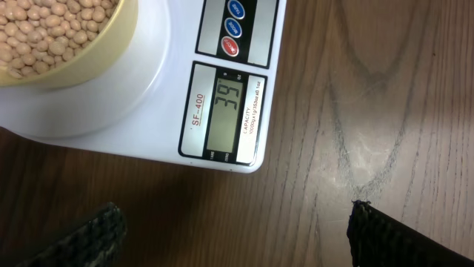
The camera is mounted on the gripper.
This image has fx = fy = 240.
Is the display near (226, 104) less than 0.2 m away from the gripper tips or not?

yep

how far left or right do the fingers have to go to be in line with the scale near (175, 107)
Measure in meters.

left by 0.043 m

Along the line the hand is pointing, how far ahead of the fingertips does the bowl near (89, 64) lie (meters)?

roughly 0.050 m

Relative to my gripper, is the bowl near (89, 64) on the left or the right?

left

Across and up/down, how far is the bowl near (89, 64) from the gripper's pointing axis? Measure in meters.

left by 0.073 m and up by 0.051 m

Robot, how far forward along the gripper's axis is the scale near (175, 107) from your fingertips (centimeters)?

roughly 8.7 cm

